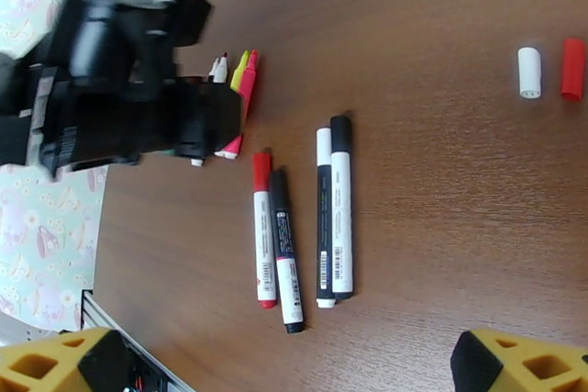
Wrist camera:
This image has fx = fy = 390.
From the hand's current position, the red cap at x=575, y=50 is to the right.
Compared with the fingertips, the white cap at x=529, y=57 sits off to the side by 146 mm to the right.
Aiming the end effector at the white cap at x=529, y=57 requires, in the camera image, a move up.
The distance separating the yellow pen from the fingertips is 380 mm.
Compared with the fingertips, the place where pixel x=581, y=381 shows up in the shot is lower.
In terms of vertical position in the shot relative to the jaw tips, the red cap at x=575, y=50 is further up.
